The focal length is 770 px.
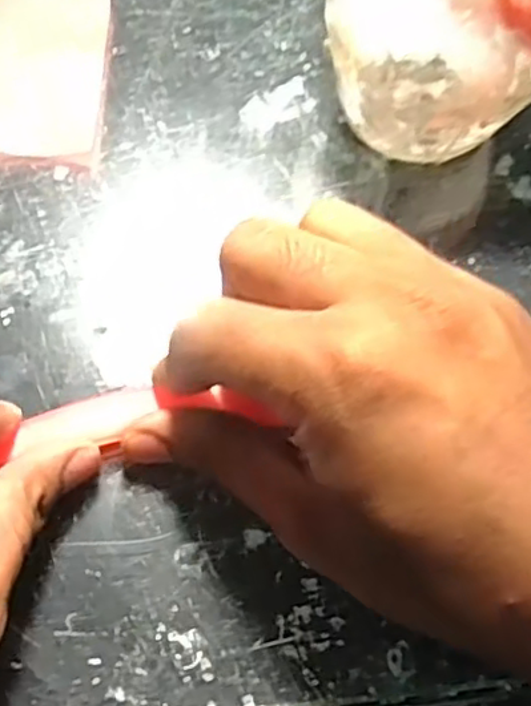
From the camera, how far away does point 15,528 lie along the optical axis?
0.19m

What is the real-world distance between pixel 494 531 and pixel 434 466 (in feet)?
0.06

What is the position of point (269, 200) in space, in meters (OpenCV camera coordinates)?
(0.000, -0.052, 0.279)

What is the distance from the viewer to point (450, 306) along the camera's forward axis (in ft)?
0.58

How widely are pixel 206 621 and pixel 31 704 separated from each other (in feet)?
0.18

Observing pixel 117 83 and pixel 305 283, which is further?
pixel 117 83

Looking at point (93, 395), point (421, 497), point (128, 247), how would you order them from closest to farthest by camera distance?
point (421, 497)
point (93, 395)
point (128, 247)

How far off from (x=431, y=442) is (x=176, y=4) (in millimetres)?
224

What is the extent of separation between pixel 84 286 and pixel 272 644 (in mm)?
132

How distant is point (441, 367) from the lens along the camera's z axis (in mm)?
169

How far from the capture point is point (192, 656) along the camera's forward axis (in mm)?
209

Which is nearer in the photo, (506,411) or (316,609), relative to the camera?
(506,411)

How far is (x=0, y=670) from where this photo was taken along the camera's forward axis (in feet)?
0.67

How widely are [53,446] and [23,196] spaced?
0.10m

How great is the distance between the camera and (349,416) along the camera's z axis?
0.544 ft

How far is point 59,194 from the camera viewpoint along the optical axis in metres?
0.27

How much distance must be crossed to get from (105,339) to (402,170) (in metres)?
0.12

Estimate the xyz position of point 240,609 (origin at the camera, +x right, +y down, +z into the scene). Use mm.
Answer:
(-7, 75, 216)

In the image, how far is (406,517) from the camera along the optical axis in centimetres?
16.6

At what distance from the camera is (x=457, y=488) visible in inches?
6.46

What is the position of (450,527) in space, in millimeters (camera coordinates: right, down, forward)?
(39, 37, 165)

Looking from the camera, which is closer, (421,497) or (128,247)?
(421,497)

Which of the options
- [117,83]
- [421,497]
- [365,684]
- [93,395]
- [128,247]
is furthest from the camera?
[117,83]
